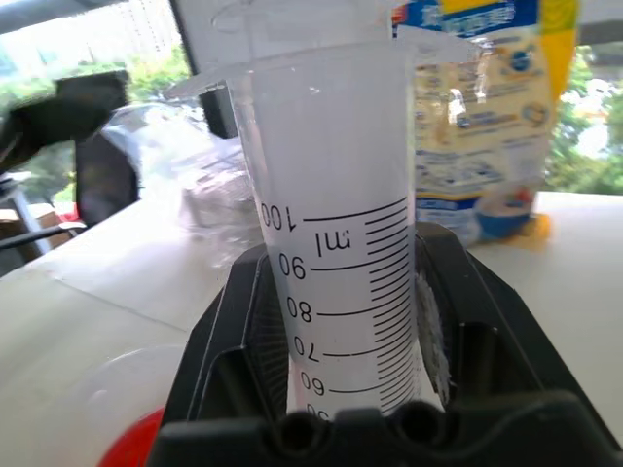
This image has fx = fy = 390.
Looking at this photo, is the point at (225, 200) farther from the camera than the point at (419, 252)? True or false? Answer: True.
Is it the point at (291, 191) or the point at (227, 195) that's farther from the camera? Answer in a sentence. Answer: The point at (227, 195) is deeper.
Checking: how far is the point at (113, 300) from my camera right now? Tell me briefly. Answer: 445 millimetres or so.
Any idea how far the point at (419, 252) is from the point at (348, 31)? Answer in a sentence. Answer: My estimate is 44 millimetres.
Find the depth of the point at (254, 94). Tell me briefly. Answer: Around 68 millimetres.
